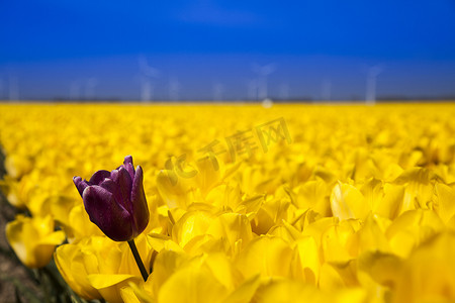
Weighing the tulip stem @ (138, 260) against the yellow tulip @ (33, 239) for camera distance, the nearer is the tulip stem.
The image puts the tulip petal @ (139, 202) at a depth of forty-six centimetres.
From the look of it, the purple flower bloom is forty-five centimetres from the camera.
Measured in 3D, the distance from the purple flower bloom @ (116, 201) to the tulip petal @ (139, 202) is two centimetres.
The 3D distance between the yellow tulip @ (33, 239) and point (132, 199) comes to twenty-seven centimetres.
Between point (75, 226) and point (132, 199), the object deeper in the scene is point (75, 226).
